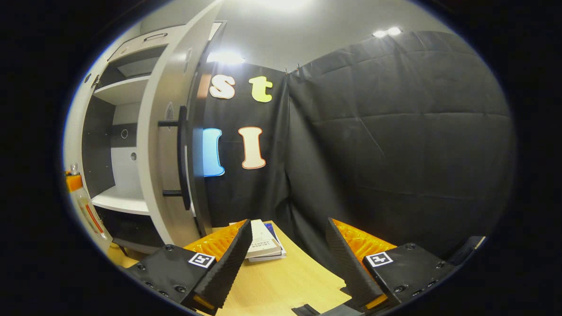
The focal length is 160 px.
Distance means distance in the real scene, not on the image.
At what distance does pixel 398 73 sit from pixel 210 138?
105.5 cm

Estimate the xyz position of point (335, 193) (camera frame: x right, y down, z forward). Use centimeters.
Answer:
(30.1, 22.6, 78.2)

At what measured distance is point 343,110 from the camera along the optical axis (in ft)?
2.348

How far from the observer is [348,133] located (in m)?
0.700

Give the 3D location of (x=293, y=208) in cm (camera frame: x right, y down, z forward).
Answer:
(9.2, 42.1, 105.4)

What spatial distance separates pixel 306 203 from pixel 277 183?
0.276 metres

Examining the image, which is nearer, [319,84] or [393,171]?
[393,171]

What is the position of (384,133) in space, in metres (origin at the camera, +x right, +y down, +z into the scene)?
(0.446, -0.121, 0.533)

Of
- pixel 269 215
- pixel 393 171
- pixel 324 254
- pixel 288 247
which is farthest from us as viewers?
pixel 269 215

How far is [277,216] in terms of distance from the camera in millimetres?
1081

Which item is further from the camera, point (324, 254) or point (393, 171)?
point (324, 254)

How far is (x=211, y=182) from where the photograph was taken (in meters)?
0.819

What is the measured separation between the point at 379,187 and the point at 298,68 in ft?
3.787

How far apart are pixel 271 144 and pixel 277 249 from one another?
0.796 meters

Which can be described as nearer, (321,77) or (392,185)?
(392,185)

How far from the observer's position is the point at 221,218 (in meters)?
0.849

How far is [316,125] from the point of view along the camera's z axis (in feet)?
2.932

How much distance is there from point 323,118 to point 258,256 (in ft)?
2.918

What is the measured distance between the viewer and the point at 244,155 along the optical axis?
0.968m

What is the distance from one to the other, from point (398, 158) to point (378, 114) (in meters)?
0.240

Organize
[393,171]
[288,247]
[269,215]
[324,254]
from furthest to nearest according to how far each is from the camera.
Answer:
[269,215]
[324,254]
[288,247]
[393,171]

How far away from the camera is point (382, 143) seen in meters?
0.545

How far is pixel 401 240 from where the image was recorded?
0.408 meters
